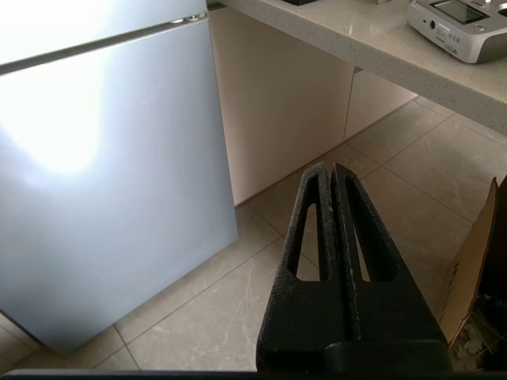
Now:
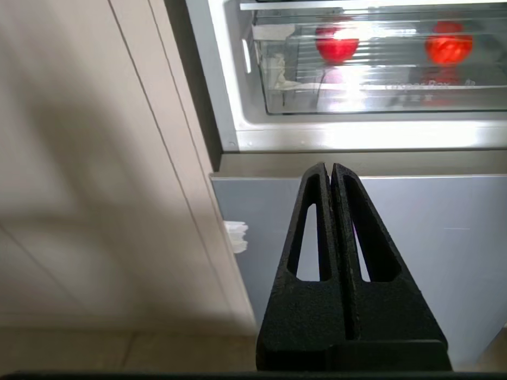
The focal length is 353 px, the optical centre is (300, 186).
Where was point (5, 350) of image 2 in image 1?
out of view
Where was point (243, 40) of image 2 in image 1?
out of view
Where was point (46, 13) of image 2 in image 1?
out of view
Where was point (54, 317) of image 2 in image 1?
out of view
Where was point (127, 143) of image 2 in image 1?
out of view
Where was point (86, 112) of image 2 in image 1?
out of view
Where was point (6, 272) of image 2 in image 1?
out of view
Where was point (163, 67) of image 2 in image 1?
out of view
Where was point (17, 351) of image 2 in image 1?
out of view
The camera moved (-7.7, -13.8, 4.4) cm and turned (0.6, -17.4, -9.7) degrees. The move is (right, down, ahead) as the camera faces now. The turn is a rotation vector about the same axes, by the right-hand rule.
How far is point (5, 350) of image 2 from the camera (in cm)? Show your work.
In image 1: out of view, so can't triangulate
Estimated depth ≈ 114.1 cm
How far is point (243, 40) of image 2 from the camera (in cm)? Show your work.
In image 1: out of view, so can't triangulate
Estimated depth ≈ 48.7 cm
